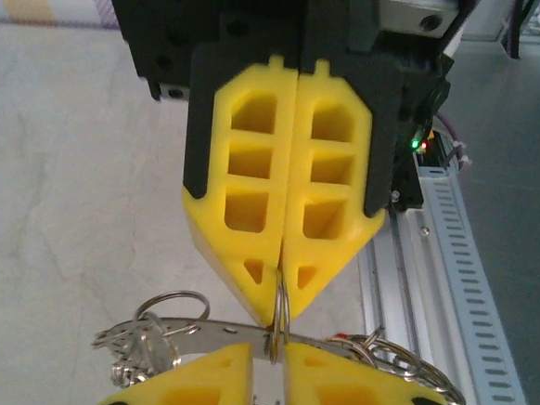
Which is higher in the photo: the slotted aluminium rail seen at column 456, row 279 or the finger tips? the slotted aluminium rail seen at column 456, row 279
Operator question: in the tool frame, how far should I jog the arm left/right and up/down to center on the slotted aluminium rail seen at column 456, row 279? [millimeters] 195mm to the right, 140mm down
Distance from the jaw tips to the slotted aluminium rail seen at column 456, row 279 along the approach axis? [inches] 9.4in
